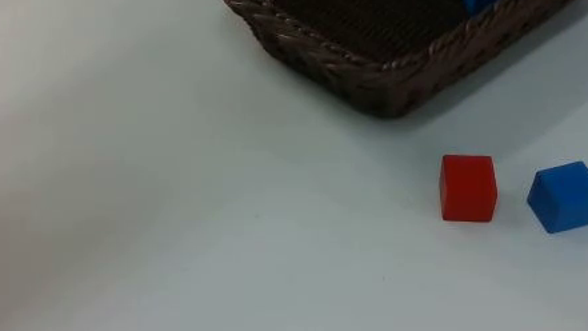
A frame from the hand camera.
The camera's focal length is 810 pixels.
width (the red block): 3.1 centimeters
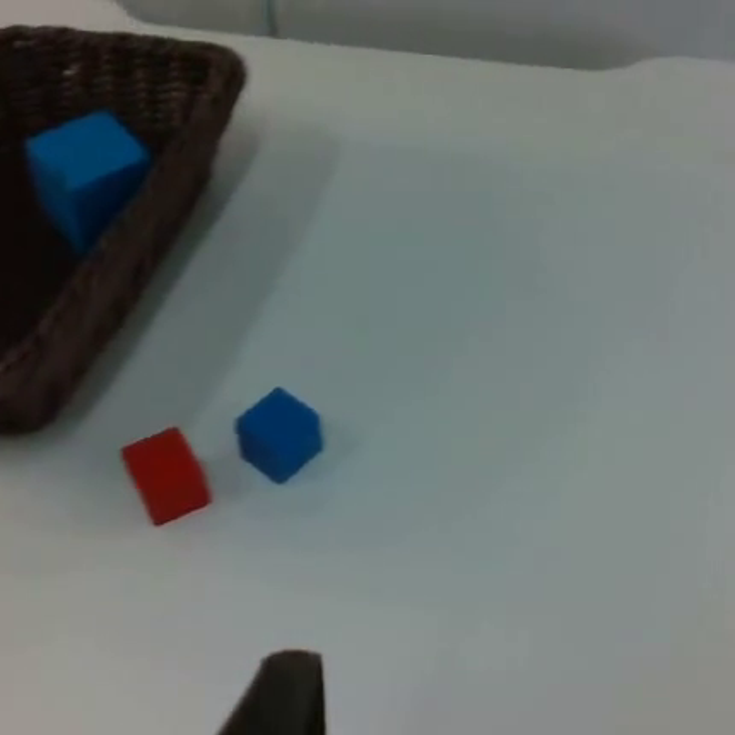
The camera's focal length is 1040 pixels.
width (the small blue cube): 4.0 centimeters
